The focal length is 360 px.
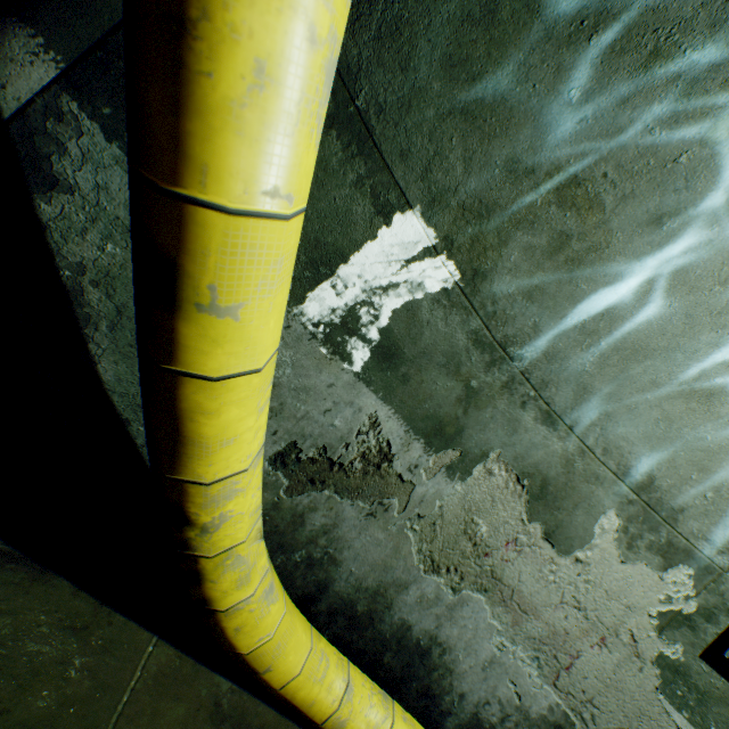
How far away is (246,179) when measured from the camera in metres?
0.79

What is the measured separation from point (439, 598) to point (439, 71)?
11.5 feet

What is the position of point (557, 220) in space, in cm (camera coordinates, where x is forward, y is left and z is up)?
(223, -118, 88)

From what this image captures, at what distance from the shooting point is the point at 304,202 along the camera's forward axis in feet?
3.29

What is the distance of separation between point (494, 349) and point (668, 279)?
44.0 inches

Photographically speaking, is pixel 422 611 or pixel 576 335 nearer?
pixel 576 335

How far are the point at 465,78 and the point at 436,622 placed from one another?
3.65 meters

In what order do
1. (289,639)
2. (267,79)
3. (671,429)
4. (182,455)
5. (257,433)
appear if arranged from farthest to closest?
(671,429) → (289,639) → (257,433) → (182,455) → (267,79)

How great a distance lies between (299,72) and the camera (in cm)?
73

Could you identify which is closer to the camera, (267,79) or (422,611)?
(267,79)

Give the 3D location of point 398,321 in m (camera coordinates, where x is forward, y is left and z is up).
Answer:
(2.43, -0.22, 0.29)

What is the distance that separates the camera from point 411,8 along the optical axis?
159 cm

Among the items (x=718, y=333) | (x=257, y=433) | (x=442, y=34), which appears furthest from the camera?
(x=718, y=333)

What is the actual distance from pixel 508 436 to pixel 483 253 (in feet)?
4.76

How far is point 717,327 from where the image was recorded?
7.76 feet

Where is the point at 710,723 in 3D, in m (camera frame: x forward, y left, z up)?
(2.54, -2.41, -2.50)

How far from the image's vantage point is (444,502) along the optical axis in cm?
290

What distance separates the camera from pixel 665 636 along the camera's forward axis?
8.95ft

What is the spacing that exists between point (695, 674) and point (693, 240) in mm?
3048

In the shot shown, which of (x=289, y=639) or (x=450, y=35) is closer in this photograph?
(x=450, y=35)

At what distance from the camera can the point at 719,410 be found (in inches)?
101

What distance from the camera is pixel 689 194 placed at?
201 centimetres

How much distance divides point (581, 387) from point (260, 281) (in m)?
2.69
